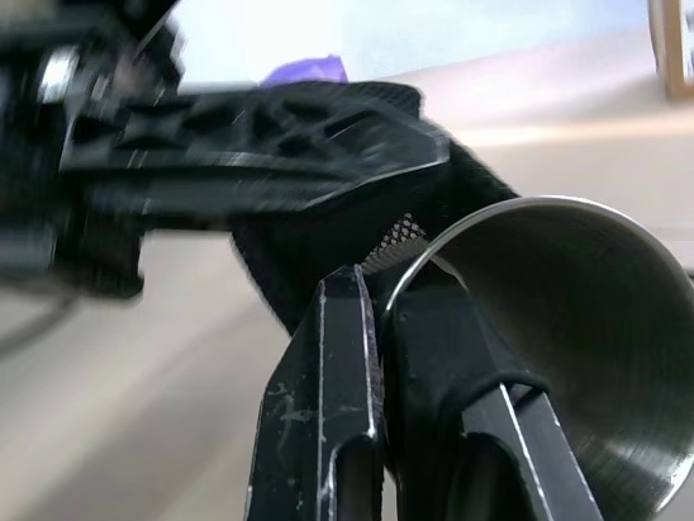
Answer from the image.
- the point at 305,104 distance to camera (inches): 3.7
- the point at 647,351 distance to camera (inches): 4.0
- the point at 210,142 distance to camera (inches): 3.6
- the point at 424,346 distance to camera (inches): 2.6
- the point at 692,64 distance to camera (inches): 13.6
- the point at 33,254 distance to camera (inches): 3.8
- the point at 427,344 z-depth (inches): 2.6
